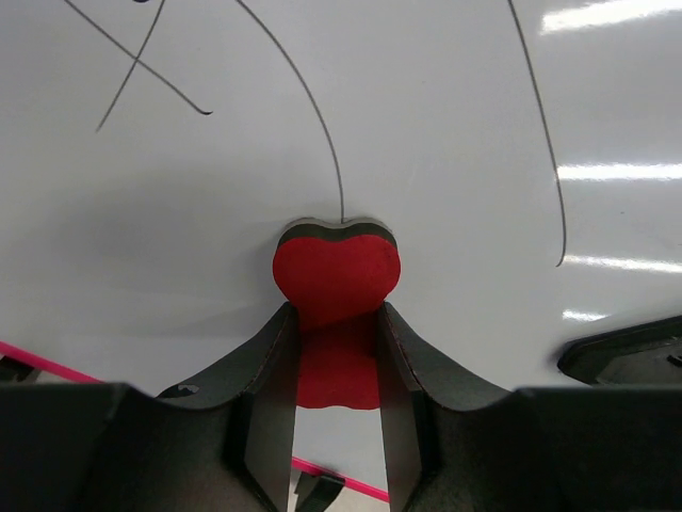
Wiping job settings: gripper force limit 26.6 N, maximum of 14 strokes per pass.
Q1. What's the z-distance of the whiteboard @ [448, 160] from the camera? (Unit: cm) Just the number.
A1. 13.0

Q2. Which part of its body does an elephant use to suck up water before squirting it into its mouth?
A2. An elephant uses its trunk.

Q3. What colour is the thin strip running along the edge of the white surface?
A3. The thin strip is pink.

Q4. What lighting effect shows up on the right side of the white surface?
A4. Bright streaks of glare

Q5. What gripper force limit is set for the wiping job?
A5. 26.6 N

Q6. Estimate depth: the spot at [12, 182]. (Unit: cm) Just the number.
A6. 13.4

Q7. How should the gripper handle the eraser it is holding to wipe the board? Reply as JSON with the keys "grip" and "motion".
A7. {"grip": "firm but not crushing", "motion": "press the wiping face flat on the board and sweep along the lines"}

